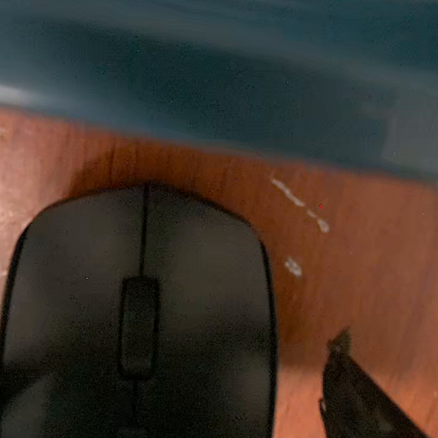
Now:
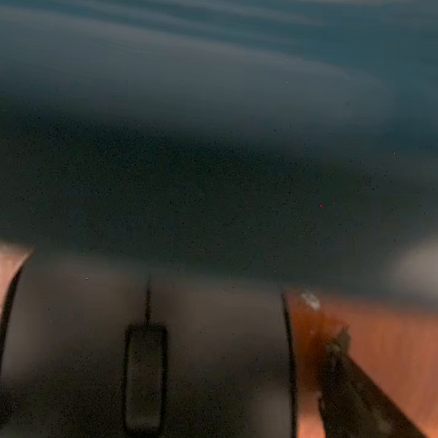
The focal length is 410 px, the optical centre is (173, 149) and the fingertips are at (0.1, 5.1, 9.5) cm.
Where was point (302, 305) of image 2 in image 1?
[285, 271]
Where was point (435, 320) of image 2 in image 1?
[408, 289]
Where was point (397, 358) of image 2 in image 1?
[373, 322]
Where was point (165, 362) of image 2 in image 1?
[157, 310]
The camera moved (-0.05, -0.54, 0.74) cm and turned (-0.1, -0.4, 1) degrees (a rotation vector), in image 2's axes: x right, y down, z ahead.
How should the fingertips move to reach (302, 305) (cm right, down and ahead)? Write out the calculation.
In image 1: (285, 271)
Lens distortion: small
Without the rotation = (285, 271) rotated by (0.1, 0.4, -1) degrees = (290, 268)
Disparity in y = 268 - 305 = -37 px
Pixels from centre = 268 - 149 = 119 px
Depth = (focal length · move down - pixels from centre · move ahead) / disparity = (410 · (-0.54) - 119 · 0.74) / (-37) = (-221.4 - 88.06) / (-37) = -309.46 / (-37) = 8.4 cm
Right of the camera ≈ 2.6 cm
Down from the camera ≈ 3.0 cm
From the fingertips = (right, down, depth) - fingertips = (2.6, 3.0, 8.4) - (0.1, 5.1, 9.5) = (2.5, -2.1, -1.1) cm
Is that point where the fingertips would close? no
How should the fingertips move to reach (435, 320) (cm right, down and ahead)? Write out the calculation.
In image 1: (408, 289)
Lens distortion: small
Without the rotation = (408, 289) rotated by (0.1, 0.4, -1) degrees = (414, 285)
Disparity in y = 285 - 320 = -35 px
Pixels from centre = 285 - 149 = 136 px
Depth = (focal length · move down - pixels from centre · move ahead) / disparity = (410 · (-0.54) - 136 · 0.74) / (-35) = (-221.4 - 100.64) / (-35) = -322.04 / (-35) = 9.2 cm
Right of the camera ≈ 5.9 cm
Down from the camera ≈ 3.6 cm
From the fingertips = (right, down, depth) - fingertips = (5.9, 3.6, 9.2) - (0.1, 5.1, 9.5) = (5.8, -1.5, -0.3) cm
Is that point where the fingertips would close? no
